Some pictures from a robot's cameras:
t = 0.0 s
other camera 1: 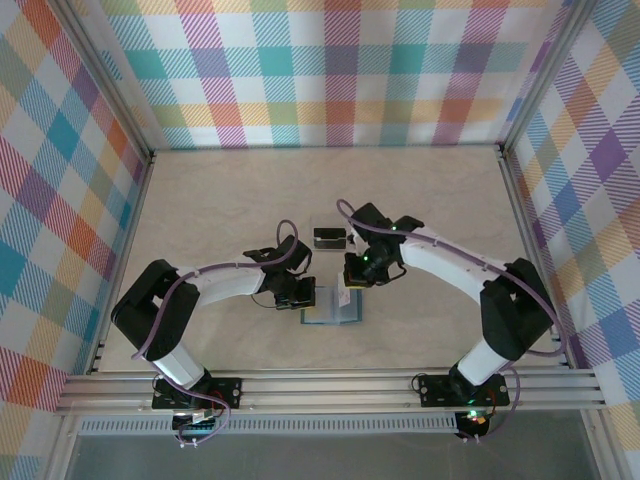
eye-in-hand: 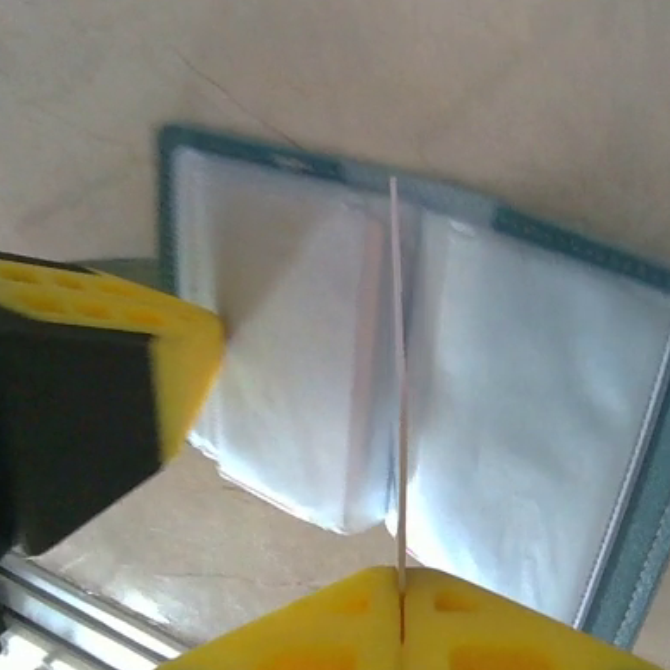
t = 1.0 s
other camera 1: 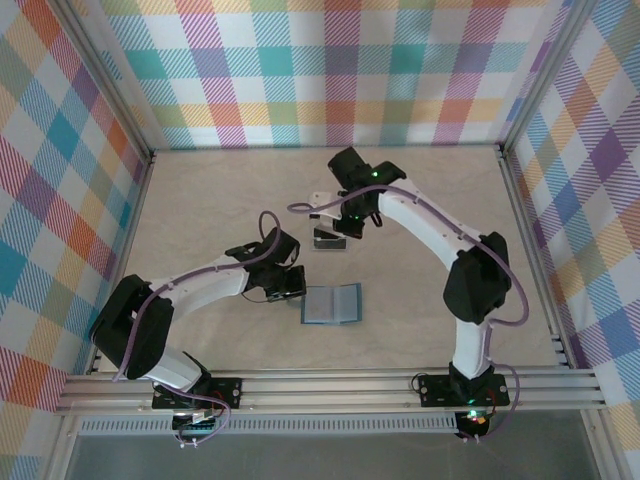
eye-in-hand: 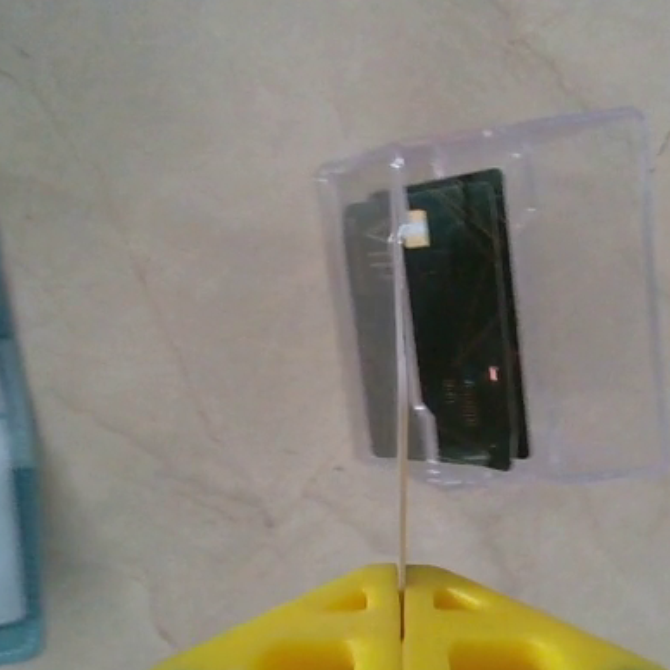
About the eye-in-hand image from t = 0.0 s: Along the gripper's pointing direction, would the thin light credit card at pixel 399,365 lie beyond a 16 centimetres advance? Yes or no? no
